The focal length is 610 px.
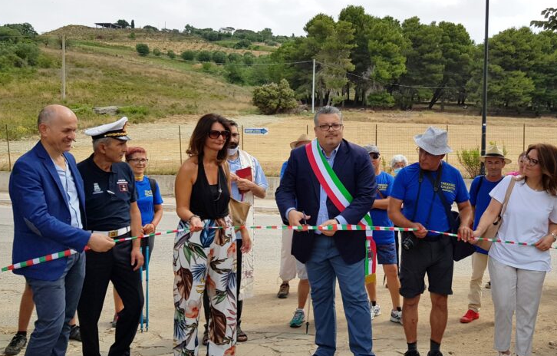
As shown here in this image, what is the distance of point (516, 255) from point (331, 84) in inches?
2763

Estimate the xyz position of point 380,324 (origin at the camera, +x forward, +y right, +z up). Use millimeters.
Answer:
(6449, 1079, -1551)

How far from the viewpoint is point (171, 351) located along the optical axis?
18.3 feet

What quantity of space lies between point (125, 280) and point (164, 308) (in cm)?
219

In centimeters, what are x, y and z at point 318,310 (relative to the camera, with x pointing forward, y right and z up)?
(509, 34, -111)

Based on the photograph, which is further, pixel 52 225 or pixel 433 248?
pixel 433 248

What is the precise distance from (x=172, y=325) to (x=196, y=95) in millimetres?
63227

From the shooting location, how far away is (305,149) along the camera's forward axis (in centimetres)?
512

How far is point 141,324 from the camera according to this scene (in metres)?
6.13

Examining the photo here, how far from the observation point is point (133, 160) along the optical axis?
6397 mm

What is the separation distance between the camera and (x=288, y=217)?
486cm

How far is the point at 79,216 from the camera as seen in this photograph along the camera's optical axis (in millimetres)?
4501

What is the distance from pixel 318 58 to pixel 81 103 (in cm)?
3205

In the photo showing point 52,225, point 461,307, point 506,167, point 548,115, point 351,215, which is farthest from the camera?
point 548,115

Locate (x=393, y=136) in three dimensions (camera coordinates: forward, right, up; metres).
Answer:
(38.69, 7.35, 2.66)

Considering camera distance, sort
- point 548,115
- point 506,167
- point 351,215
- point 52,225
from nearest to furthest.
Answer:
point 52,225
point 351,215
point 506,167
point 548,115

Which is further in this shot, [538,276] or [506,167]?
[506,167]

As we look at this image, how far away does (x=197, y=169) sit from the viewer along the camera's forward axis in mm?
4983

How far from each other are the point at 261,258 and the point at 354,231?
213 inches

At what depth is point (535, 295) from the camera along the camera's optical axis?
508 centimetres

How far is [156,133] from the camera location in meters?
40.0

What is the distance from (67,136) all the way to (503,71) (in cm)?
7778
